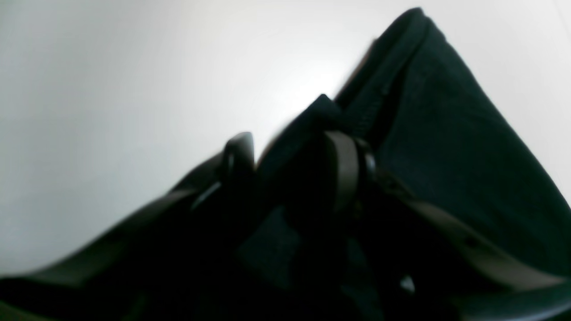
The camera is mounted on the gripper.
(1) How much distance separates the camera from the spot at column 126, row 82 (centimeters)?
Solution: Roughly 12.2cm
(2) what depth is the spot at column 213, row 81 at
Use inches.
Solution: Roughly 5.2in
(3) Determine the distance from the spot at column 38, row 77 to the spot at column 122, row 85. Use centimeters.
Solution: Roughly 3.5cm
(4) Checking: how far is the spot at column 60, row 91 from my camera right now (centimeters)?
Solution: Roughly 11.4cm
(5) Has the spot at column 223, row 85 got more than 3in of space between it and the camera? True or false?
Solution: True
